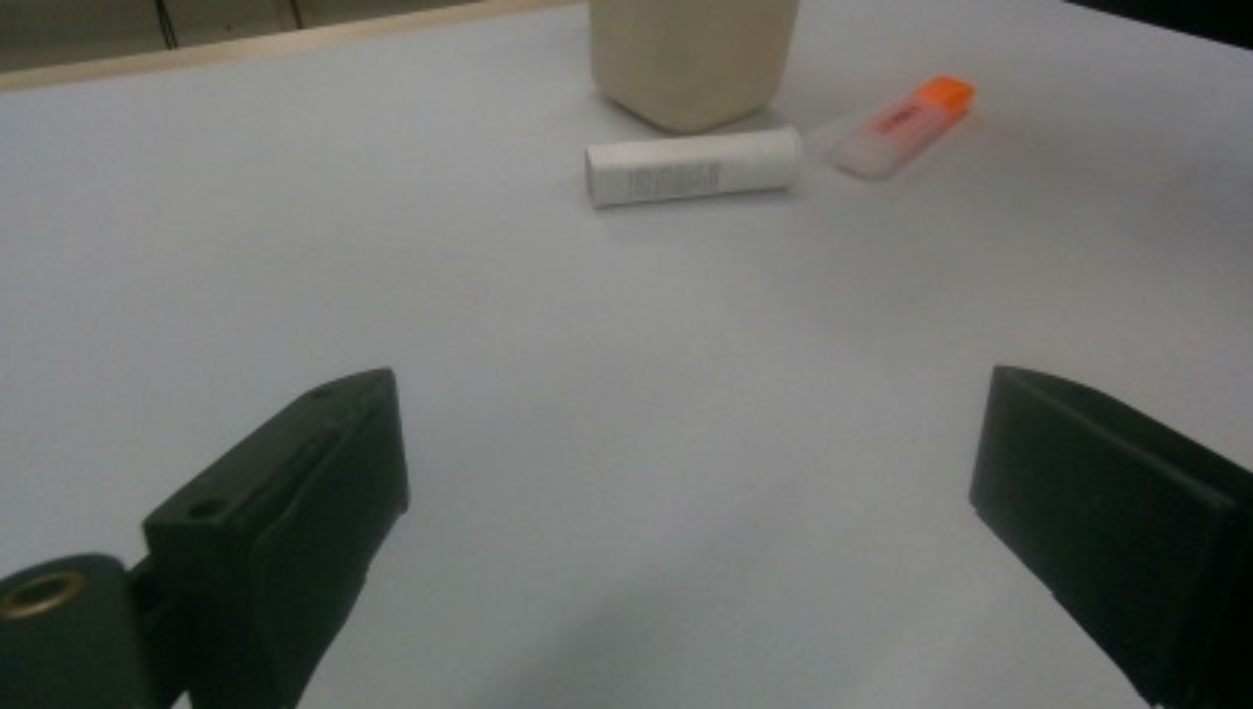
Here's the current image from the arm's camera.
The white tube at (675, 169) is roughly 0.9 in across.
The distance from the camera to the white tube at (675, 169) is 10.1 in.
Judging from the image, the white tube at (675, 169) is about 3.4 in long.
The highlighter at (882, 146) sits 11.5 in from the camera.
